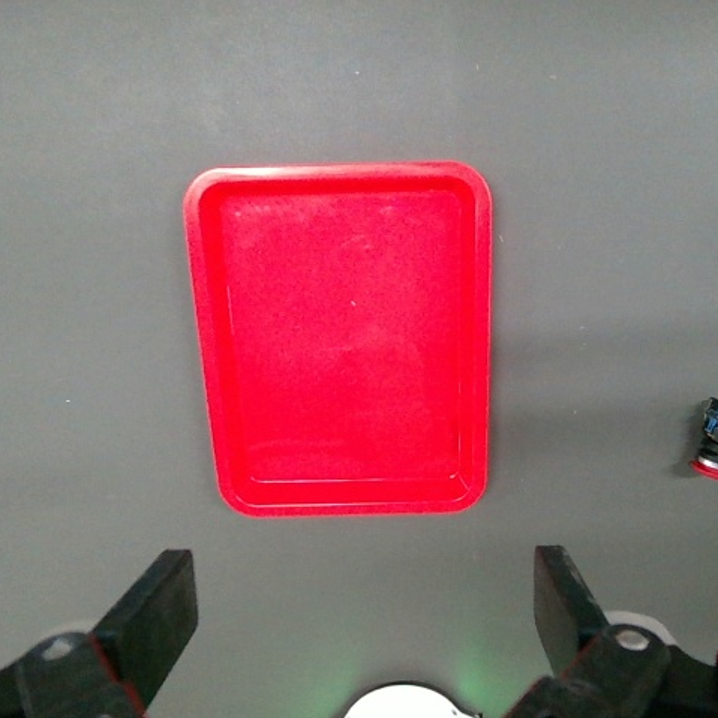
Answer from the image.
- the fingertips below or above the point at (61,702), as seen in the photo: above
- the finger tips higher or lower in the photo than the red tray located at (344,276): lower
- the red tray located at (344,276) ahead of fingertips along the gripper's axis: 15.3 in
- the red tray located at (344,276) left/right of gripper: left
